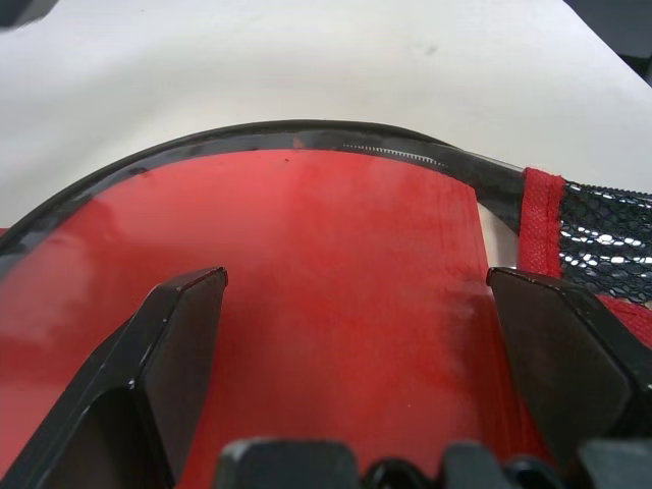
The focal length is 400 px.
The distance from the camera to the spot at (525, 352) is 8.2 centimetres.
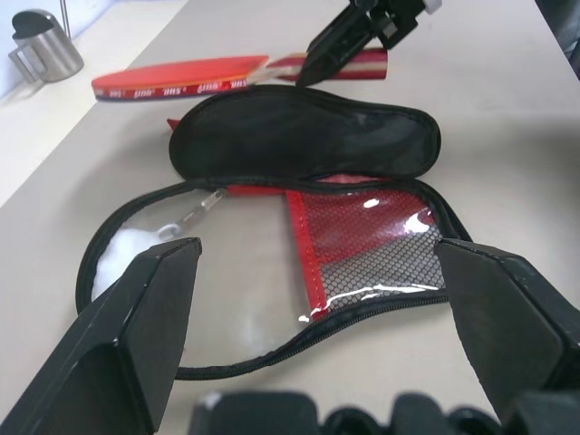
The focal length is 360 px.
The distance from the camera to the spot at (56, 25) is 69.9 centimetres.
